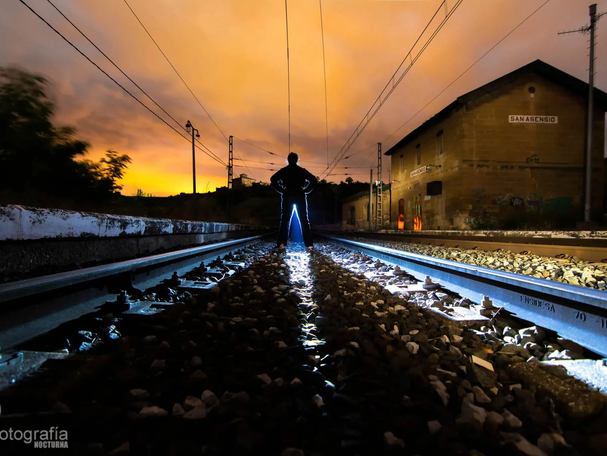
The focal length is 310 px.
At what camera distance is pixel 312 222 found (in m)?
78.6

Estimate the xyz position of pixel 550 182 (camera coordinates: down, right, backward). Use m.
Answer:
(-3.14, 17.00, -21.71)

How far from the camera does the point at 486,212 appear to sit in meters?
22.0

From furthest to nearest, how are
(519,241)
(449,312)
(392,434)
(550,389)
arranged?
(519,241), (449,312), (550,389), (392,434)

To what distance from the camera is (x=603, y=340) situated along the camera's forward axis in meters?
1.78

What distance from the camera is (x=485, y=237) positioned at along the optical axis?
10.7 metres

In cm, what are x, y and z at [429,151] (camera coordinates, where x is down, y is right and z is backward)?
(-673, 1107, -2751)

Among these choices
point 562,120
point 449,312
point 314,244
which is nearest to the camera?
point 449,312

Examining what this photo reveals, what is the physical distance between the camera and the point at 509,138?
2204 centimetres

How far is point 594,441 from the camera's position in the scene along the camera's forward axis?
1071 mm

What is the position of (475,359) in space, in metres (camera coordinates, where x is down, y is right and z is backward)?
(0.71, 0.93, -1.70)

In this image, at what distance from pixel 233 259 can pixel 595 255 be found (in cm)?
726

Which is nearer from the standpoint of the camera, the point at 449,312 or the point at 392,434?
the point at 392,434

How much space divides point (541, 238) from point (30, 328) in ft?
34.1

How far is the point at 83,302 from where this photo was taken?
240 centimetres

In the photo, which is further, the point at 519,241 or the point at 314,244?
the point at 314,244

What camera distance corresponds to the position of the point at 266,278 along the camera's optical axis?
13.4 feet

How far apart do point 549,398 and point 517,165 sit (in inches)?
997

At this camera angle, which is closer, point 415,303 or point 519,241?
point 415,303

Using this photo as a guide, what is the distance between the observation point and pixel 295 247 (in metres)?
9.99

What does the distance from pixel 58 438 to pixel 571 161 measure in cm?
2876

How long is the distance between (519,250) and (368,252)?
3802 millimetres

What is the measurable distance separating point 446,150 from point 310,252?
20911 millimetres
